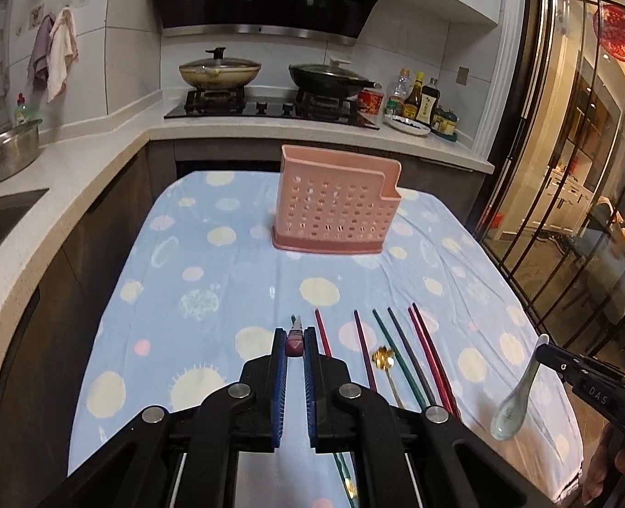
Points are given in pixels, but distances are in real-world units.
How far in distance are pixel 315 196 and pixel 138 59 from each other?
1.003m

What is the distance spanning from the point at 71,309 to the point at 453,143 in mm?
1459

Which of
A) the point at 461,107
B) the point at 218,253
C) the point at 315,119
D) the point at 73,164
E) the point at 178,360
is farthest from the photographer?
the point at 461,107

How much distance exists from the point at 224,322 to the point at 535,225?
133.19 inches

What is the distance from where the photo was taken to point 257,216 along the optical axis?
487 mm

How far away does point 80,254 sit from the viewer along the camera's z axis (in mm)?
402

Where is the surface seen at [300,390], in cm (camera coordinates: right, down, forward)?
(-1.1, 13.9, 26.6)

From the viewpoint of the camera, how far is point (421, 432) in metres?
0.057

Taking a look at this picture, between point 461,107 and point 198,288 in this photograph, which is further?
point 461,107

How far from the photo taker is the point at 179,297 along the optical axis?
32.4 cm

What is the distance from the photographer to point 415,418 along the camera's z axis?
6.3 centimetres

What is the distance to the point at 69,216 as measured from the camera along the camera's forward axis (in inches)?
13.49

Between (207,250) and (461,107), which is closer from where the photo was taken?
(207,250)

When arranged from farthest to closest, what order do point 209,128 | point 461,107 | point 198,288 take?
1. point 461,107
2. point 209,128
3. point 198,288

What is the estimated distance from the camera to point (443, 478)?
40 millimetres

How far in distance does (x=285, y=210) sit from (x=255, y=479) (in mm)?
333

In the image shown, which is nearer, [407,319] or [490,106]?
[407,319]

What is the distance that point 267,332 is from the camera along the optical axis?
12.30 inches

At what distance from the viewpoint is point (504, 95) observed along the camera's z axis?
2.788ft

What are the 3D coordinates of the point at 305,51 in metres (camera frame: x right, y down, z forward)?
(-0.018, -0.969, 1.097)

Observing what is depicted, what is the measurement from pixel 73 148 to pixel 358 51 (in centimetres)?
129.3

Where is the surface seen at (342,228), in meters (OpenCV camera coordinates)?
(0.046, -0.038, 0.423)

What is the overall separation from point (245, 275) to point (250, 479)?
0.849 feet
